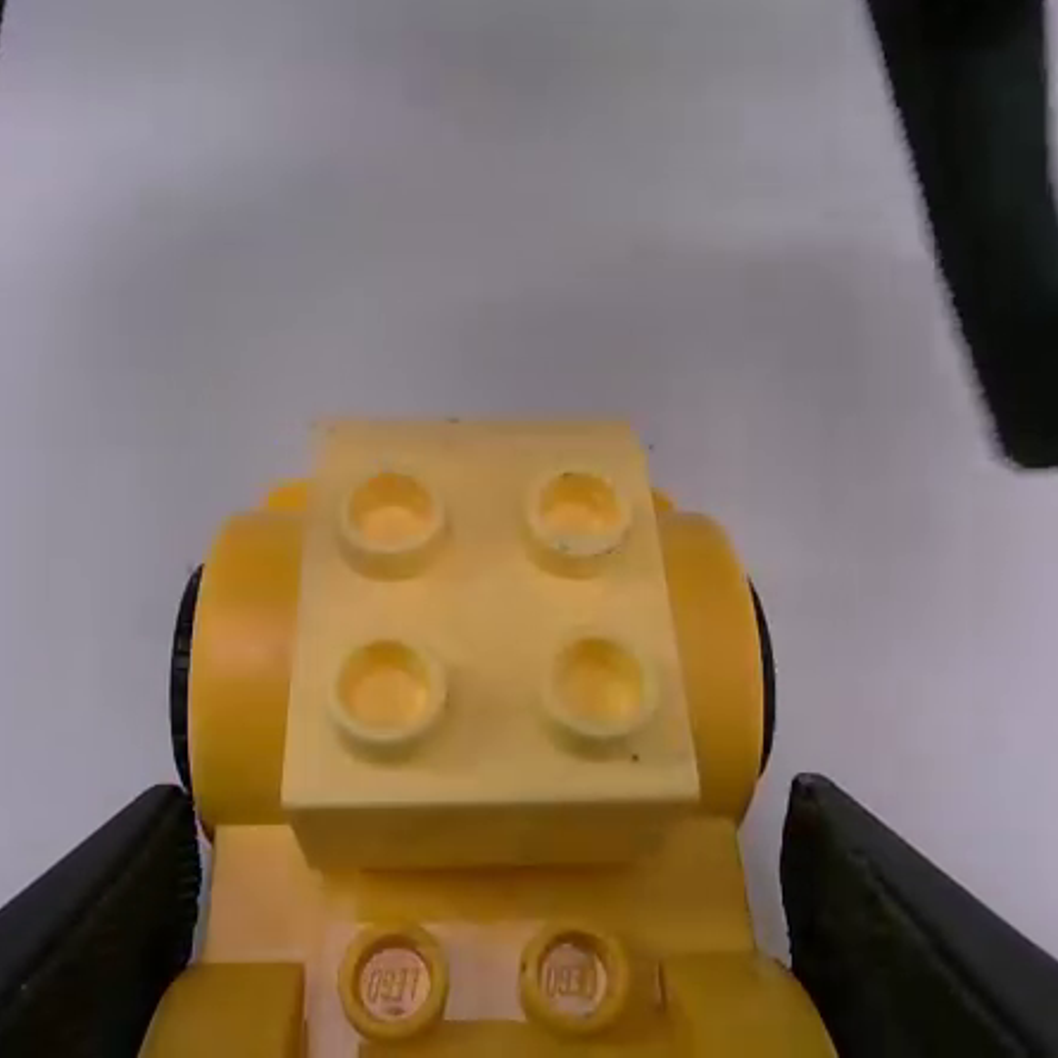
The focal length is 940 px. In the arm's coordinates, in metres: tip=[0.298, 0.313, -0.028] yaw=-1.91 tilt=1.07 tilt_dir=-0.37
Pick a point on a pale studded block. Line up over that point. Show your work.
Pale studded block: at (490, 750)
Where the gripper would land: (487, 840)
Error right in the image ≈ -0.001 m
Error up in the image ≈ 0.000 m
Image right, in the arm's axes = (cos(yaw), sin(yaw)) = (cos(-1.91), sin(-1.91)) = (-0.333, -0.943)
Image up, in the arm's axes = (-sin(yaw), cos(yaw)) = (0.943, -0.333)
Move = error right · image right + error up · image up = -0.001 · (-0.333, -0.943) + 0.000 · (0.943, -0.333) = (0.000, 0.001) m
Goal = tip + move = (0.298, 0.313) + (0.000, 0.001) = (0.298, 0.314) m
Distance to move = √(0.000² + 0.001²) = 0.001 m
Lined up before the move (within 0.02 m)? 0.001 < 0.02, so yes
